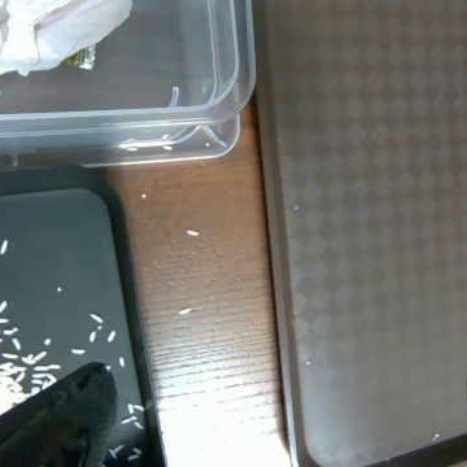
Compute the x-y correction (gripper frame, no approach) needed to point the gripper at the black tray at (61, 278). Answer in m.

0.124 m to the left and 0.050 m down.

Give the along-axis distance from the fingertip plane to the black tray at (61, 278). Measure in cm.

12.4 cm.

